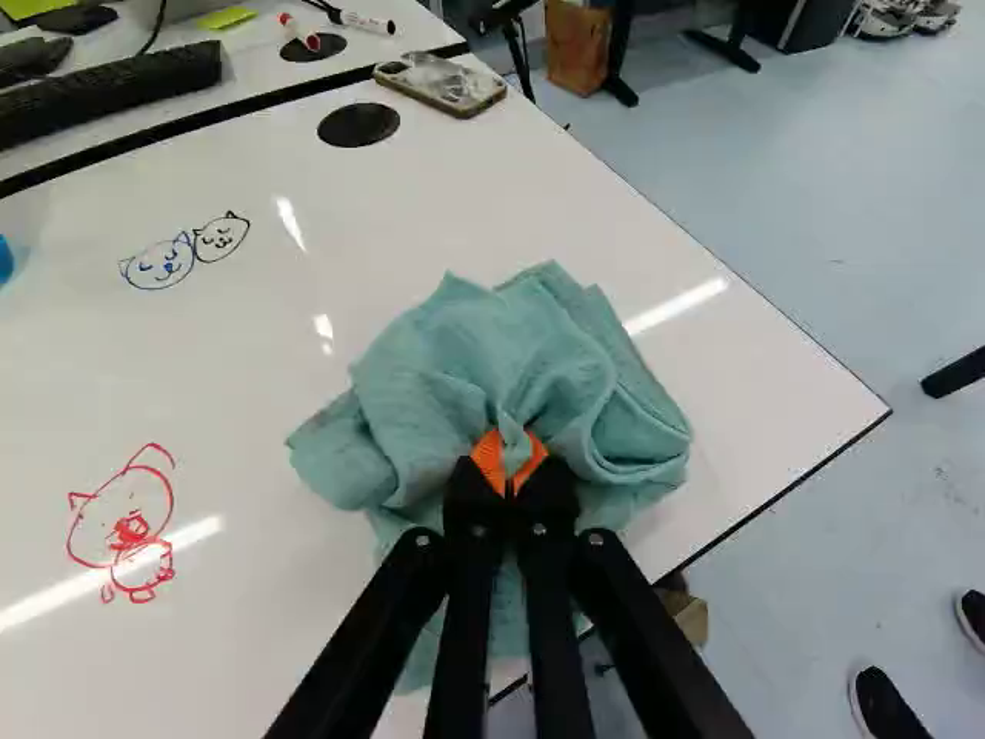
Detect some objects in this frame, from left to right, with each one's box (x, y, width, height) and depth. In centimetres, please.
whiteboard marker: [277, 12, 43, 40], 46.6 cm
whiteboard marker: [325, 6, 72, 29], 49.8 cm
smartphone: [372, 52, 134, 67], 41.8 cm
brown paper bag: [545, 0, 64, 97], 179.5 cm
black shoe: [848, 667, 83, 72], 69.3 cm

